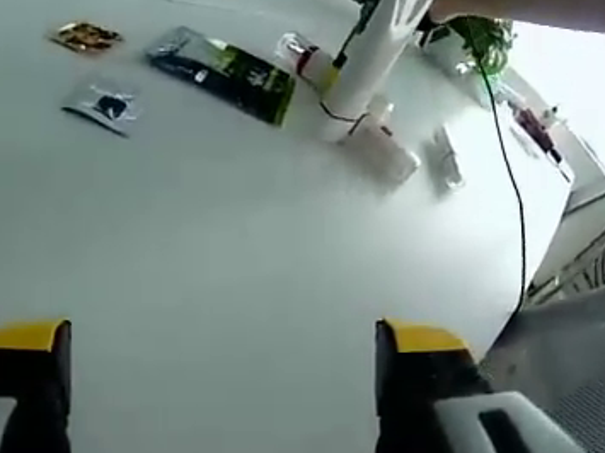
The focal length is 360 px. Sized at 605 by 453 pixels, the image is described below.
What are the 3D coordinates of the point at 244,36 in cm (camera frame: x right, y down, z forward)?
(-7.2, -25.5, 43.2)

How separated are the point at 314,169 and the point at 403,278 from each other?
0.410 feet

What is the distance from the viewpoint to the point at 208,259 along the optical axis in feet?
0.700

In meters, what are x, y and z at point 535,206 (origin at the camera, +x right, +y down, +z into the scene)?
(0.496, -0.015, 0.640)

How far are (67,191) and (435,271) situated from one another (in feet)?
1.013

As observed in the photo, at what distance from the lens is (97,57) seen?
26.7cm

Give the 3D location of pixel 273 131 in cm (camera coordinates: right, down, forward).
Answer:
(-2.6, -8.8, 32.5)

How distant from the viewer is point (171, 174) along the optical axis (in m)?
0.235

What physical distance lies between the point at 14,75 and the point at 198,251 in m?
0.215

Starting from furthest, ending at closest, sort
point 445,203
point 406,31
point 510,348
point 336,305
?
point 445,203, point 510,348, point 406,31, point 336,305

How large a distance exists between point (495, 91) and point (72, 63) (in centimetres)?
137.6

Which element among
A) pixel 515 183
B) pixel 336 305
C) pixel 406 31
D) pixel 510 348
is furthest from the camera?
pixel 515 183

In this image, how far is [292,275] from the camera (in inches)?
9.43

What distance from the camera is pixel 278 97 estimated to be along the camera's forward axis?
364mm

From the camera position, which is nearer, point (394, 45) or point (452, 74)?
point (394, 45)

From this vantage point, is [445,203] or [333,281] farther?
[445,203]

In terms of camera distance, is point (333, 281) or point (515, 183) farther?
point (515, 183)

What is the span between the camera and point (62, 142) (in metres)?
0.200

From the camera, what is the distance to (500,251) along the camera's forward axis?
0.425 metres

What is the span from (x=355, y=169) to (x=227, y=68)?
6.78 inches

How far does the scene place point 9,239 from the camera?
0.148m

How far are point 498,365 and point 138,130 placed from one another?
15.09 inches

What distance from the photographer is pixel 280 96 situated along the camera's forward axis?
1.206ft
